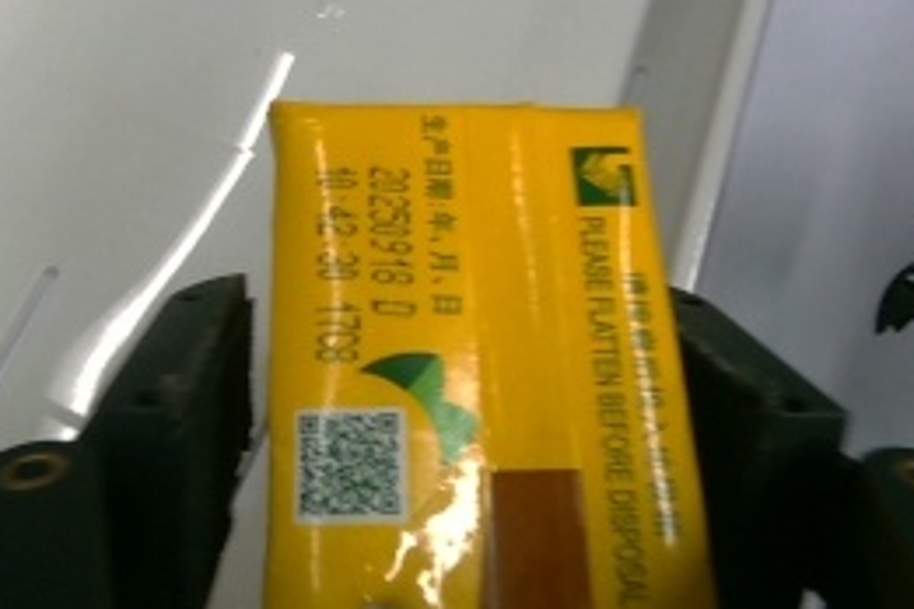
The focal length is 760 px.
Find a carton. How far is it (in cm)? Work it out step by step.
Pixel: (464, 327)
Opposite edges: (271, 404), (684, 404)
Apparent size = 684 − 271 = 413 px
Actual size ≈ 3.8 cm
Depth = focal length × actual size / apparent size = 760 × 3.8 / 413 = 7.0 cm
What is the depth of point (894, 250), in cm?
20.3
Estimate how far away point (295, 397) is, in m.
0.072
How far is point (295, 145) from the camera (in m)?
0.079
